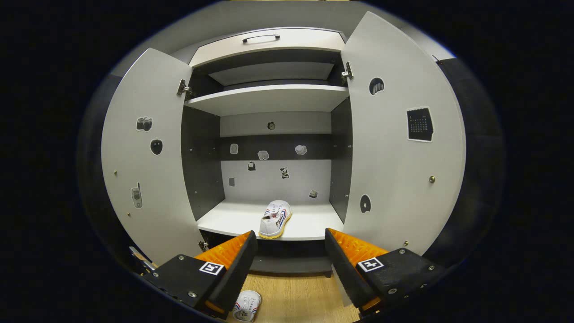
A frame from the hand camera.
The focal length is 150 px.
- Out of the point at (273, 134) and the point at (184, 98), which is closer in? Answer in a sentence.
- Weighing the point at (273, 134) against the point at (184, 98) for camera distance, the nearer is the point at (184, 98).
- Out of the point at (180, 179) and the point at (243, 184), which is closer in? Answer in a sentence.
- Weighing the point at (180, 179) against the point at (243, 184) for camera distance, the nearer is the point at (180, 179).
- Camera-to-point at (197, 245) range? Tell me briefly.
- The point at (197, 245) sits 0.352 m from the camera.
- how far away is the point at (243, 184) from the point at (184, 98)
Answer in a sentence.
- The vector from the point at (184, 98) to the point at (243, 184) has a length of 0.504 m.
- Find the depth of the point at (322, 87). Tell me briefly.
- The point at (322, 87) sits 0.327 m from the camera.
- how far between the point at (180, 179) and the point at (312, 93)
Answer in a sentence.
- From the point at (180, 179) to the point at (312, 93) it is 0.486 m.
